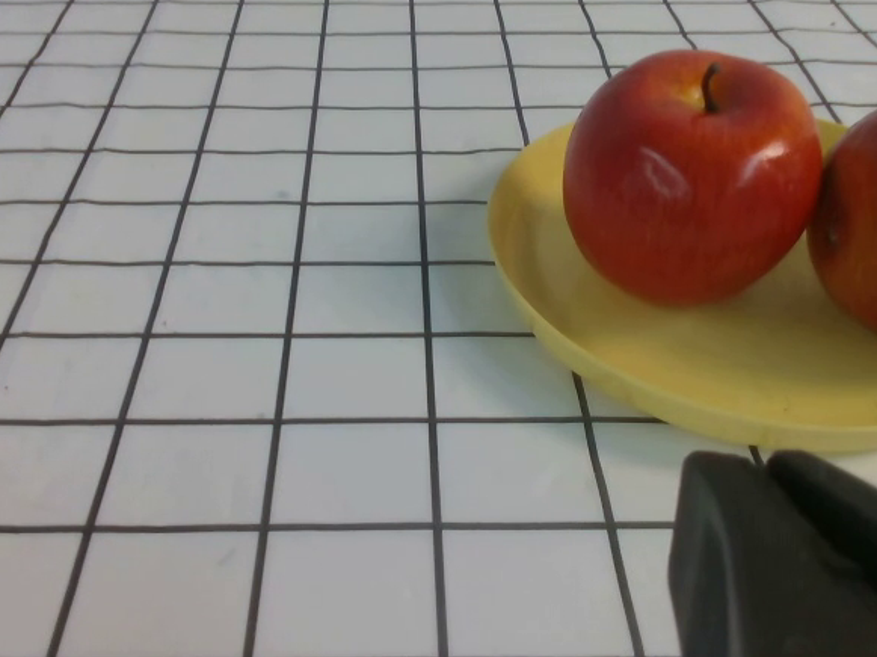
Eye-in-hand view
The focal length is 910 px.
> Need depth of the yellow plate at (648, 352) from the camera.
30.0 cm
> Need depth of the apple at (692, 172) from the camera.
26.6 cm
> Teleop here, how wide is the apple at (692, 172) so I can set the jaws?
7.5 cm
